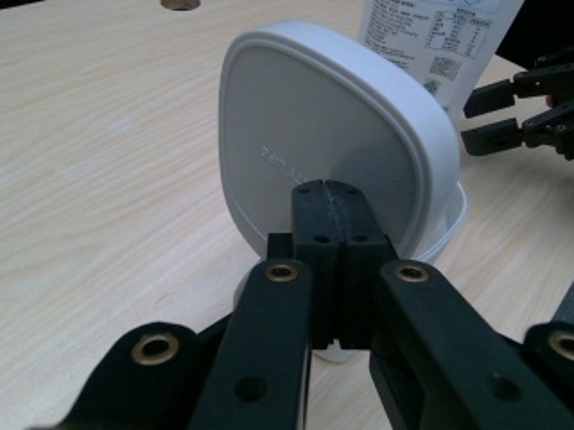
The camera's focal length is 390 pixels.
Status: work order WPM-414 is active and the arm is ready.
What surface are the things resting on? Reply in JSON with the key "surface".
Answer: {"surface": "light wood-grain tabletop"}
How far into the scene is the point located at column 438, row 34, counting from the camera? Give it in inches. Digits only.
Answer: 11.0
Find the distance between the point at column 388, row 307 and the camera. Give it in inches. Digits only.
Answer: 2.8
How far away from the viewer does the point at column 29, row 292 sit? Give it in inches. Digits only.
Answer: 9.3
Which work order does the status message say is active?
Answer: The active work order is WPM-414.
The point at column 388, row 307 is how far from the point located at column 438, row 34? Give it in inches. Digits only.
Answer: 10.7
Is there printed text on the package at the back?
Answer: Yes, the package at the back has printed text on it.
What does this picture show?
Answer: A black robotic gripper holds a rounded grey and white lid-like object, with a printed package and another black gripper behind it.
